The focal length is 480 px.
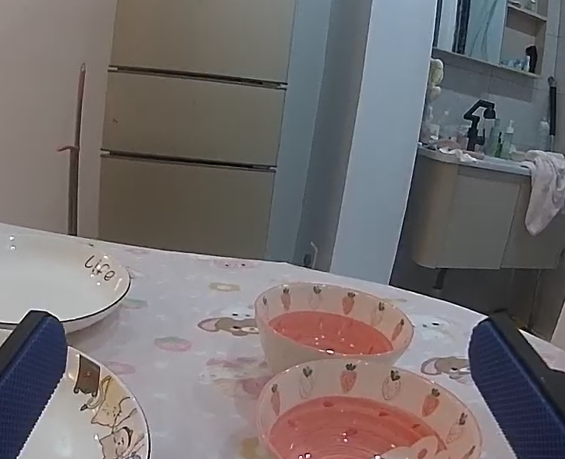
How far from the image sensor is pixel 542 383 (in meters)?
0.080

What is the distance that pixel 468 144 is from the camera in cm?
201.3

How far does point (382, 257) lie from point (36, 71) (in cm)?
148.5

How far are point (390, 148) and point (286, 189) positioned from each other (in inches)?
22.09

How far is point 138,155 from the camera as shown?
132.3 centimetres

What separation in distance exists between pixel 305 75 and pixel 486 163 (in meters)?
0.793

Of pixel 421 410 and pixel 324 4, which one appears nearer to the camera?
pixel 421 410

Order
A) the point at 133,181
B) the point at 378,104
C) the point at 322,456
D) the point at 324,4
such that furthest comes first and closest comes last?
1. the point at 324,4
2. the point at 378,104
3. the point at 133,181
4. the point at 322,456

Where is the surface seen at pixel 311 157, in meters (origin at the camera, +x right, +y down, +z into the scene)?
(0.119, -0.291, 1.927)

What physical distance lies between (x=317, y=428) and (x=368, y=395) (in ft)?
0.128

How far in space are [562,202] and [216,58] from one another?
4.553 feet

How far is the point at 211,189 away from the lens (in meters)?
1.388

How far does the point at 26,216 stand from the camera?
5.754ft

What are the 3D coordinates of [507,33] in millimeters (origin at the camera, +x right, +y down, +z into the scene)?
(1080, -894, 1955)

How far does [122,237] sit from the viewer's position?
137.7 centimetres

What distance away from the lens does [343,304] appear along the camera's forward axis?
0.411 meters

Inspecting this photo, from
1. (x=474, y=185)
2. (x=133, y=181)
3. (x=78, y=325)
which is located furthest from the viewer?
(x=474, y=185)

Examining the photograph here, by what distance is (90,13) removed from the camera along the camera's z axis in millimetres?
1595

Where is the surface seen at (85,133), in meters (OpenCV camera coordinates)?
(-0.691, -0.328, 1.557)

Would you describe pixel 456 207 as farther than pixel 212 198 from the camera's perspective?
Yes

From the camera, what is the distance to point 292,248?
6.733ft

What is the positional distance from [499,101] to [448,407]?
2115 millimetres
